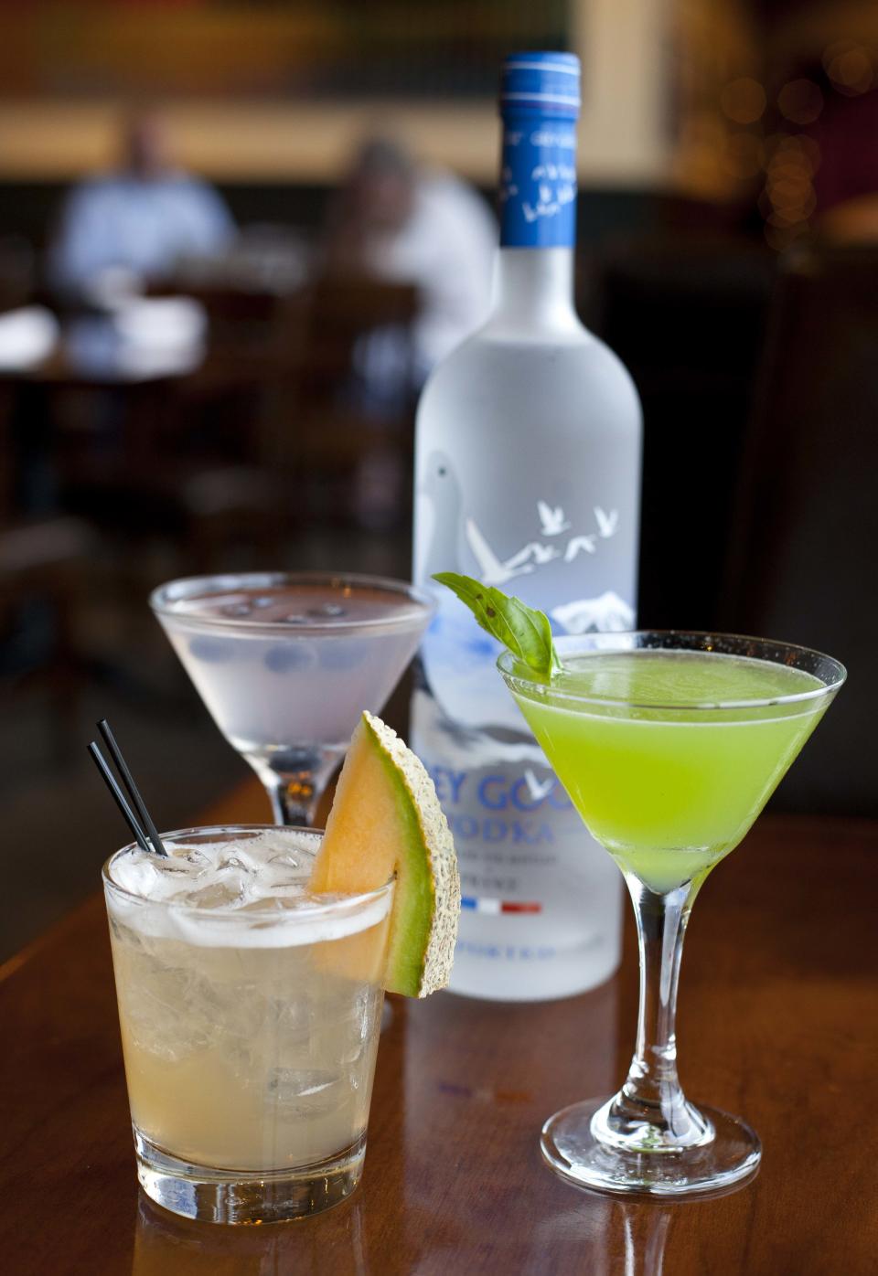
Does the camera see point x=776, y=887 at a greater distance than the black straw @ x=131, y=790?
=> Yes.
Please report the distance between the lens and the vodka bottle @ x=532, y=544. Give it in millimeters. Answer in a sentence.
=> The depth of the vodka bottle @ x=532, y=544 is 819 mm.
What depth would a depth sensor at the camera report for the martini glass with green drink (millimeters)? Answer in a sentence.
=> The camera sees the martini glass with green drink at a depth of 686 mm.
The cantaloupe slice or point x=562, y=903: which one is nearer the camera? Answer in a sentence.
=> In the depth comparison of the cantaloupe slice and point x=562, y=903, the closer one is the cantaloupe slice.
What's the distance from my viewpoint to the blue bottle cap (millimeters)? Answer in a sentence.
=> The z-distance from the camera to the blue bottle cap is 777 mm.
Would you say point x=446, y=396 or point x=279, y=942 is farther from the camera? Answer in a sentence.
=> Given point x=446, y=396 and point x=279, y=942, the farther one from the lens is point x=446, y=396.
